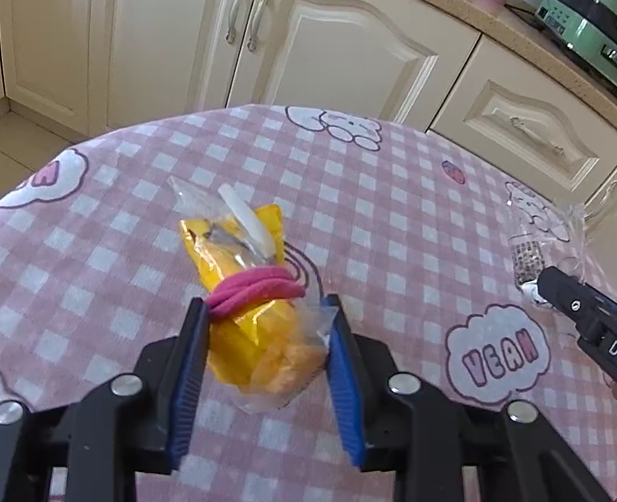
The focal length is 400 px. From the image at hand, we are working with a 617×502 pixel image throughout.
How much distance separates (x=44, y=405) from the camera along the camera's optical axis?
4.76 inches

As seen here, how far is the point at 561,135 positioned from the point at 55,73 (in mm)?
1256

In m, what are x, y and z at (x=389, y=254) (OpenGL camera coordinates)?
(0.048, -0.003, -0.234)

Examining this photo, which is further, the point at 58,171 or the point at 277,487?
the point at 58,171

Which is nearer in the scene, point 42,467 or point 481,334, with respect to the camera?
point 42,467

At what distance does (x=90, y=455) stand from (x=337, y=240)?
183mm

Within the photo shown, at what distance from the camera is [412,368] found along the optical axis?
192 mm

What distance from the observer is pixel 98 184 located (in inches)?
7.48

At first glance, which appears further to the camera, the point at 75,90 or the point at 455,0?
the point at 75,90

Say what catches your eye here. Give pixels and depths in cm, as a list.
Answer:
- yellow snack bag [252, 312]: 12.1 cm
- pink checked counter [101, 266]: 16.5 cm

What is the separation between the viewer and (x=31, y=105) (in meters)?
0.974

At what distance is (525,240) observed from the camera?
29.4 centimetres

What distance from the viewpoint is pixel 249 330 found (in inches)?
4.65

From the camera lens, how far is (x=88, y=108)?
3.075ft

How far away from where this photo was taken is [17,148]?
981 millimetres

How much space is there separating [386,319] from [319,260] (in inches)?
1.86

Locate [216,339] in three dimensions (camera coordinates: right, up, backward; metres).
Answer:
(-0.028, -0.028, -0.121)

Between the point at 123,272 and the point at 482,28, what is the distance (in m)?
0.675
